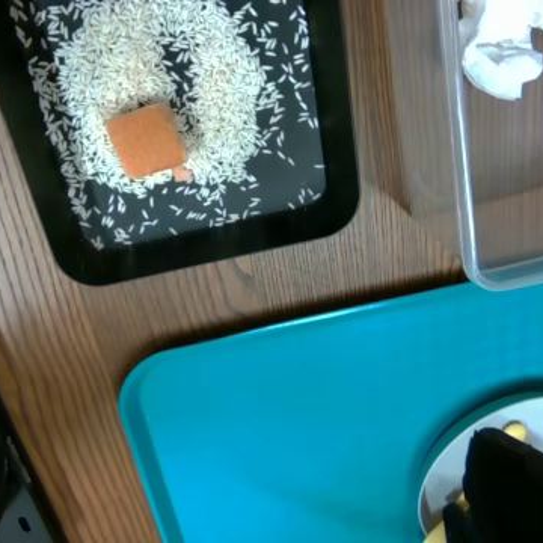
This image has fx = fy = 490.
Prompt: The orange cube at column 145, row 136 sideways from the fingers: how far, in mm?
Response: left by 51 millimeters

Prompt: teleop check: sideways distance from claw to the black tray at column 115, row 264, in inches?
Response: left by 3.1 inches

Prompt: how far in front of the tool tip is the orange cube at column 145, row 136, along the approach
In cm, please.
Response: approximately 21.6 centimeters

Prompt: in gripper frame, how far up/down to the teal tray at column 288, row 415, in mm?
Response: down by 204 millimeters

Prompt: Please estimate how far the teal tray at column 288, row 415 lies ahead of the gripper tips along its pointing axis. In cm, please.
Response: approximately 23.2 centimeters

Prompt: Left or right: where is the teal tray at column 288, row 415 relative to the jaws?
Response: right

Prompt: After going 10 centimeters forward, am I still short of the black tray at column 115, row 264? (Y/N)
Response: Y

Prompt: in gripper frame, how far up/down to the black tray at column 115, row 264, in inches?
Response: down by 2.6 inches

